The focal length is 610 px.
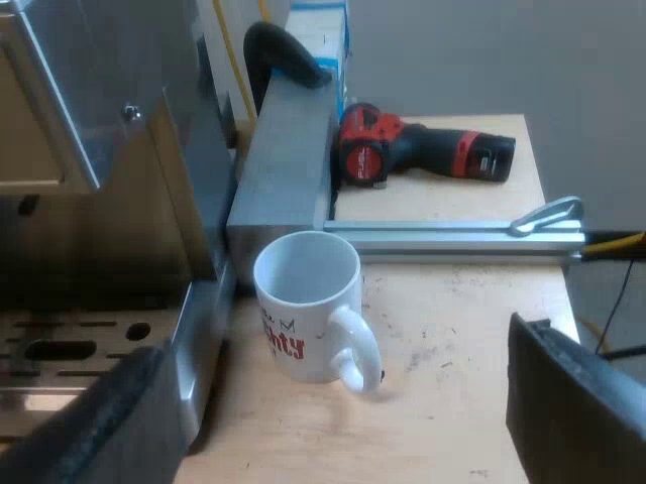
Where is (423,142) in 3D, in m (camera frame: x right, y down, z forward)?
(0.100, -0.120, 0.674)

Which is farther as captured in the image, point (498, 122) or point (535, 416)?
point (498, 122)

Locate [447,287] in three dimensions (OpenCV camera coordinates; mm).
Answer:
(106, 32, 563)

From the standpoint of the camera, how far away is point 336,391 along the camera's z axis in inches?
19.28

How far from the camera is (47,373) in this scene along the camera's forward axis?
17.90 inches

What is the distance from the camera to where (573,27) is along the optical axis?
1.065 m

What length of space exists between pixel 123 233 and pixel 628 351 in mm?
915

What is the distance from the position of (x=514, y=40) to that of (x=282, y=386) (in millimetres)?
847

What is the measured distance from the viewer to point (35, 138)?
30.2 centimetres

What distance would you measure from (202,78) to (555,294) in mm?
357

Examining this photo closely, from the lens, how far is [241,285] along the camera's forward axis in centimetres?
57.1

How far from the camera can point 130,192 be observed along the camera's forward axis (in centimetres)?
46.2

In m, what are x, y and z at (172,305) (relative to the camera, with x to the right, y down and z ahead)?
(-0.129, 0.042, 0.498)

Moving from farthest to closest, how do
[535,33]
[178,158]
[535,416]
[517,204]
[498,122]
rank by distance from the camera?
[535,33] > [498,122] > [517,204] > [178,158] > [535,416]

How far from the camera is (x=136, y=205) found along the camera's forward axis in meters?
0.470

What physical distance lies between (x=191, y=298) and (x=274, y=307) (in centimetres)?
9.3

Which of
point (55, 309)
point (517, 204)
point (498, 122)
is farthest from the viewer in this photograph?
point (498, 122)

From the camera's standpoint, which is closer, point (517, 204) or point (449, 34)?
point (517, 204)

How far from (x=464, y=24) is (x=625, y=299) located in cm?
81.6

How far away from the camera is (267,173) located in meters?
0.587

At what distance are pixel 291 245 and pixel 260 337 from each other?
96 mm

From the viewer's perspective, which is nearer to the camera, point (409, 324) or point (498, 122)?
point (409, 324)

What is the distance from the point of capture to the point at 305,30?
795mm
